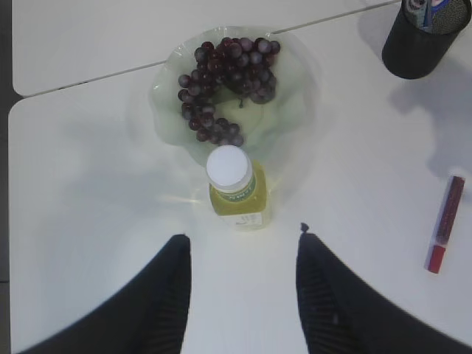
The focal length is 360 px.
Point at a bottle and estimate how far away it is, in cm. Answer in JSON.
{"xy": [238, 188], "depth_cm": 32.4}
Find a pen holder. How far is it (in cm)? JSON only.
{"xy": [411, 53], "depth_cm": 49.4}
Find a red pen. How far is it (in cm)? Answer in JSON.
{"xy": [454, 195], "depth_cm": 47.9}
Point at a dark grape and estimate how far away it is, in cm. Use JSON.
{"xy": [194, 125], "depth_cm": 53.3}
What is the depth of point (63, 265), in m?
0.526
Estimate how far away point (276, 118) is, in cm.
54.1
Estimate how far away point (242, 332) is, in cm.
46.6
